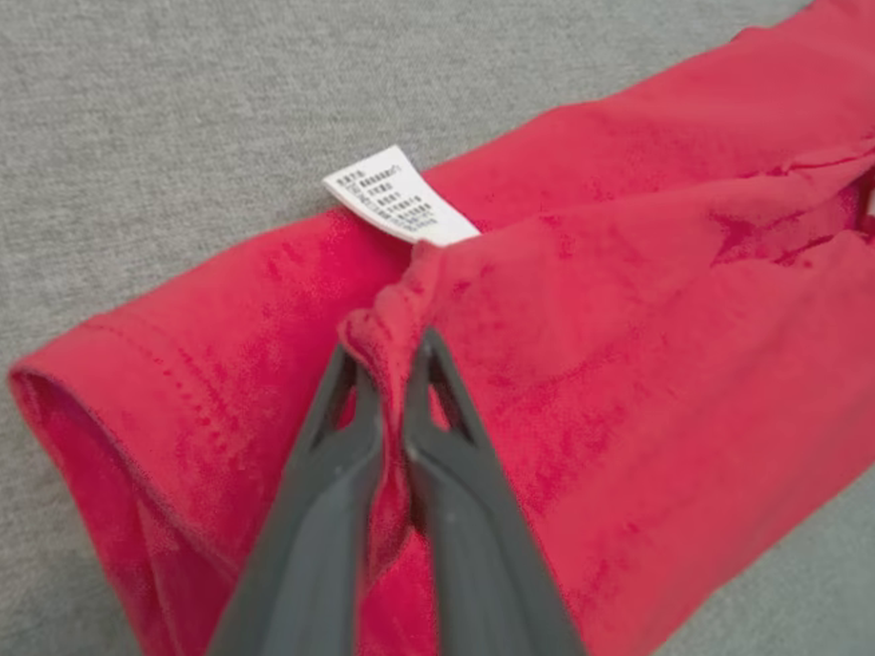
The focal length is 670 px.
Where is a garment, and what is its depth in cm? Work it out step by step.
Position in the image: (665, 226)
Opposite edges: (536, 118), (737, 573)
Apparent span = sqrt((737 - 536)^2 + (573 - 118)^2) = 497 px
Real span: about 12.9 cm
Distance from the camera = focal length * real span / apparent span = 670 * 12.9 / 497 = 17.4 cm
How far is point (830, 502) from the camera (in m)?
0.203
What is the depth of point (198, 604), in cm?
10.6
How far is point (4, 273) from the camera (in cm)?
12.3
